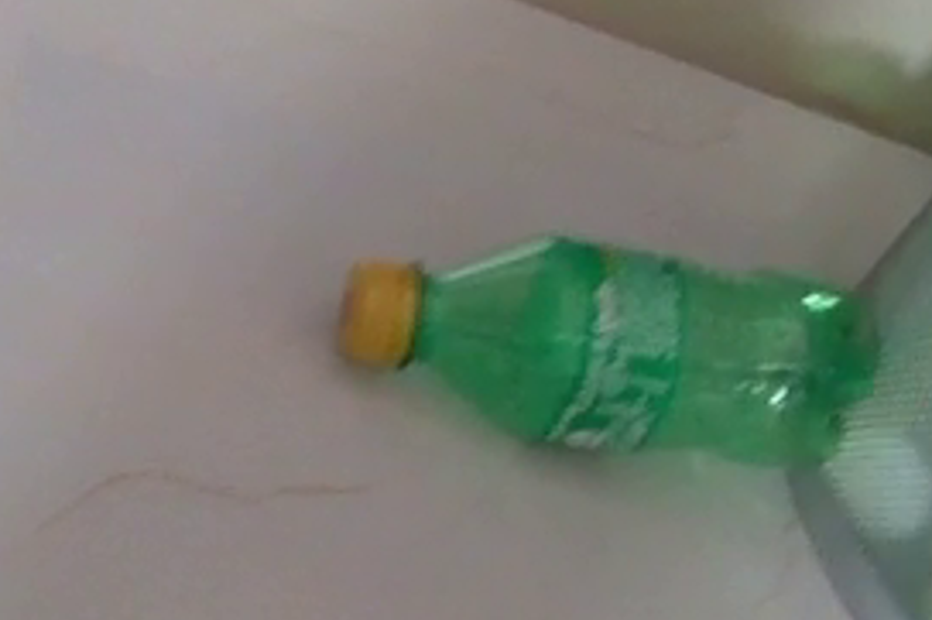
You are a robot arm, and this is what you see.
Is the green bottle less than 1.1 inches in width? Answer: No.
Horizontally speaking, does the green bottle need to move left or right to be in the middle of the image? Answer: Left.
